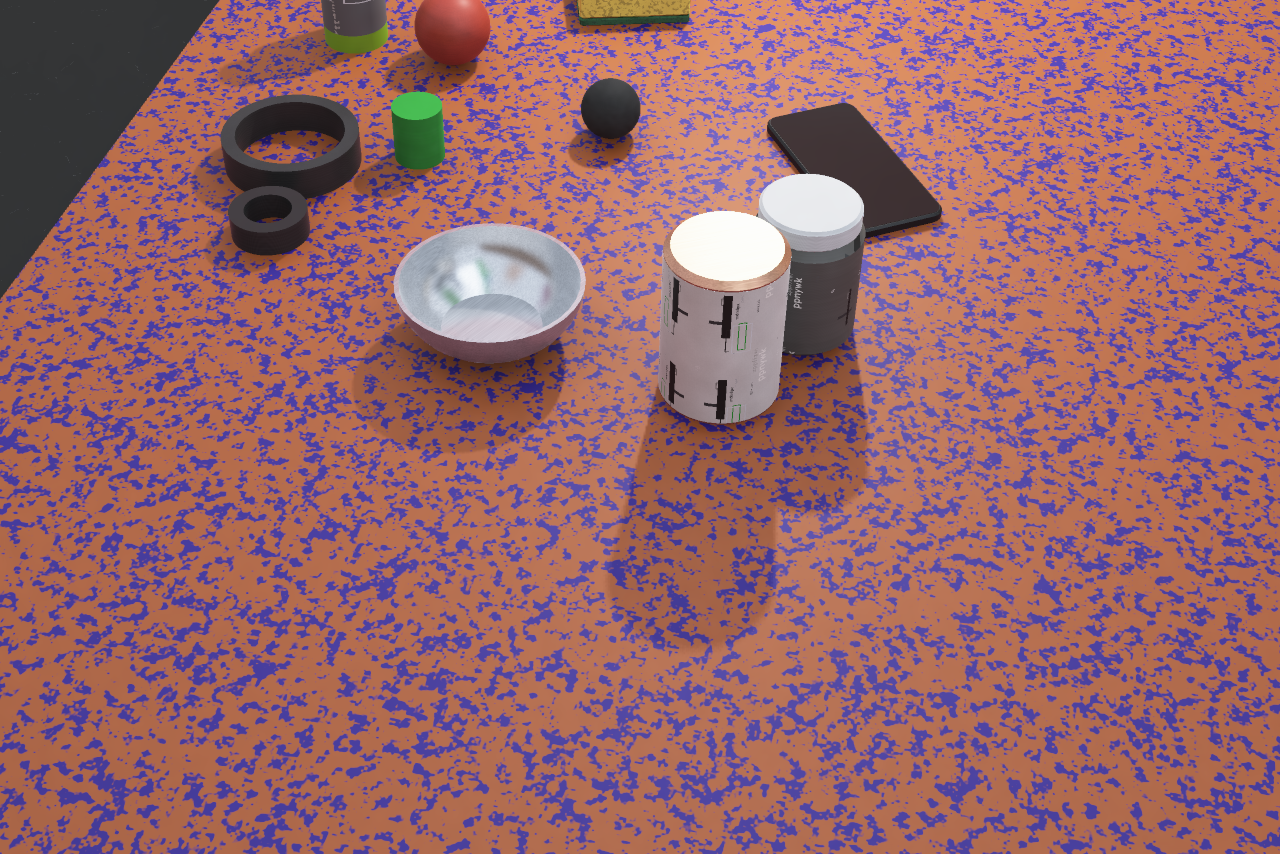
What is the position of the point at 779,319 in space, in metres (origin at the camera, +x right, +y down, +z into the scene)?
(0.081, -0.062, 1.072)

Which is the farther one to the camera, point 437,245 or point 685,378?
point 437,245

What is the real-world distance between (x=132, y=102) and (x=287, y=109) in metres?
1.79

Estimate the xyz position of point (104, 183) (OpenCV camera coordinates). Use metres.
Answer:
(-0.370, -0.168, 1.278)

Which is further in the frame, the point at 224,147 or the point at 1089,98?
the point at 1089,98

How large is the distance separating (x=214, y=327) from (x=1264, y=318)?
674 millimetres

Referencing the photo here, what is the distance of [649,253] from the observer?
4.045 feet

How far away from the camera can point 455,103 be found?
1.36 m

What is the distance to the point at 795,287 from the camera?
111.6cm

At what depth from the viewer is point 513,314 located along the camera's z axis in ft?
3.86

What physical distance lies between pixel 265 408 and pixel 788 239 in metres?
0.33

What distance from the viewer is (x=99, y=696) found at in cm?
95.0

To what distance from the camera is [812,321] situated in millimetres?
1133

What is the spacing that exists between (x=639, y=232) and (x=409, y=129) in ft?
0.58

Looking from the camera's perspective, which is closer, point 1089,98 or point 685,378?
point 685,378

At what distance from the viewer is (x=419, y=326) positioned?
1112 mm

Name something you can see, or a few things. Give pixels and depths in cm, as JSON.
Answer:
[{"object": "cylinder", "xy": [418, 130], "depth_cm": 127.6}, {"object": "ball", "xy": [610, 108], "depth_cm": 130.0}]

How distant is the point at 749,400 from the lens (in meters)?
1.10
